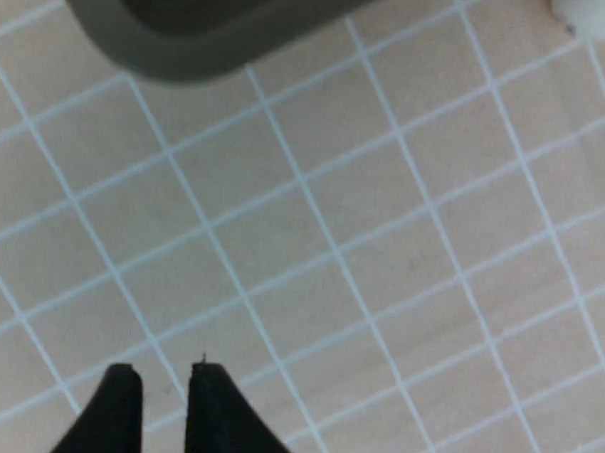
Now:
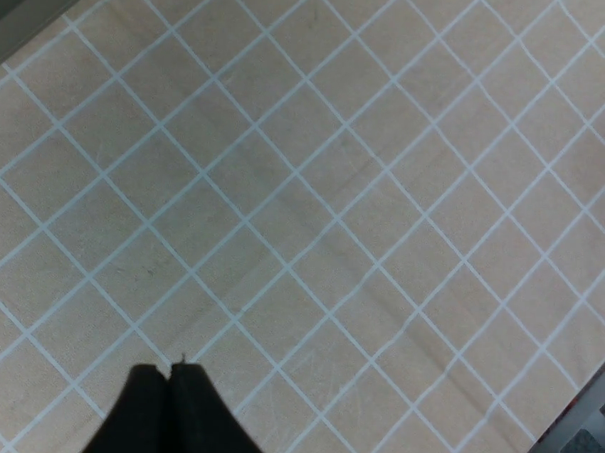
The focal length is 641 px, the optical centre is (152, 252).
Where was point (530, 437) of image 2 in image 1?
out of view
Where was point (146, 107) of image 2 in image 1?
[484, 46]
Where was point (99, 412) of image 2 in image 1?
[300, 405]
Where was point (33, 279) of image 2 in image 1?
[271, 237]
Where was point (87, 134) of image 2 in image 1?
[395, 65]
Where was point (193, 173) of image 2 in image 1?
[511, 151]
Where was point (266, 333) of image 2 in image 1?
[521, 371]
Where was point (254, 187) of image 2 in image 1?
[579, 189]
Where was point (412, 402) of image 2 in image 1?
out of view
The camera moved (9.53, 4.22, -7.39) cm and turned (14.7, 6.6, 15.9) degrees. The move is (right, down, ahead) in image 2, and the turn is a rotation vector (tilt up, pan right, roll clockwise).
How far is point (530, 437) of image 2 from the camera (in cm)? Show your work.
Same point in image 1: out of view, so can't triangulate
Depth ≈ 42.1 cm
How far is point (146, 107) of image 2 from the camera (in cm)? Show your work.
Same point in image 1: (484, 46)
Lens distortion: small
Without the rotation = (484, 46) rotated by (-14.7, -6.6, -15.9) degrees = (340, 157)
Disparity in x = 340 − 146 = 194 px
Pixels from centre = 340 − 152 = 188 px
Depth = (focal length × move right − pixels from centre × move ahead) ÷ disparity = (641 × 9.53 − 188 × (-7.39)) ÷ 194 = (6108.73 − (-1389.32)) ÷ 194 = 7498.05 ÷ 194 = 38.6 cm
